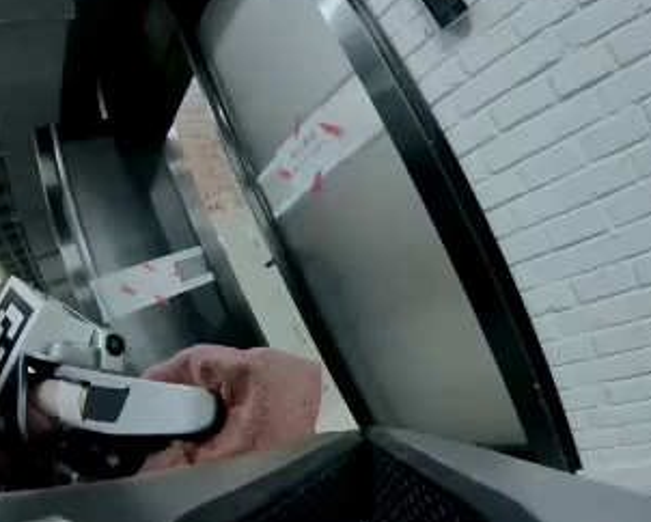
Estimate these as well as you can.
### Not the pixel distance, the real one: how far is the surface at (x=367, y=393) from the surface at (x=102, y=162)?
2.11 metres.

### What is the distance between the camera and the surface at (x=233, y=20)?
1.29 metres.

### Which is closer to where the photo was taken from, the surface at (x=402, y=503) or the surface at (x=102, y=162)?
The surface at (x=402, y=503).

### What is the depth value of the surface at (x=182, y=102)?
2.25 metres.

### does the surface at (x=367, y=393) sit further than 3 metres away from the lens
No.

